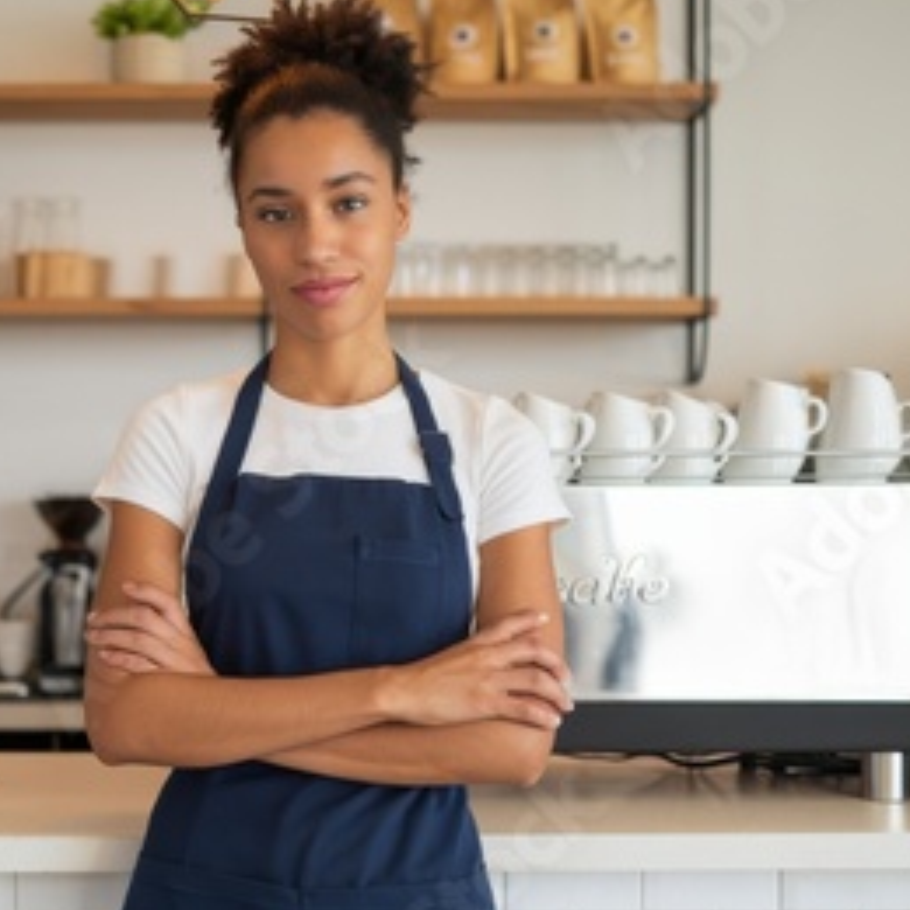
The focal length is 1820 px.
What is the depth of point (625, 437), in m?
2.141
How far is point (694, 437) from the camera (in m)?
2.172
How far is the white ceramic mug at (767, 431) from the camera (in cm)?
218.6
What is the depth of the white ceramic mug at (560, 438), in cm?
214.8
